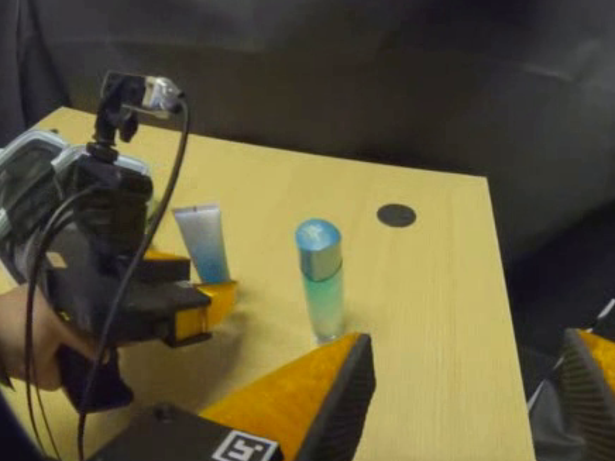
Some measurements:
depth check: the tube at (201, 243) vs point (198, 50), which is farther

point (198, 50)

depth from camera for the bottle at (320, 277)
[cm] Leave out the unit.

36.2

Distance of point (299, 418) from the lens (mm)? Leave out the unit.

109

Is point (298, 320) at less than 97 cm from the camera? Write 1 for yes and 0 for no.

1

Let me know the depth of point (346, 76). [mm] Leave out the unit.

655

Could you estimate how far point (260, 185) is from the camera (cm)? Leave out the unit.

70.6

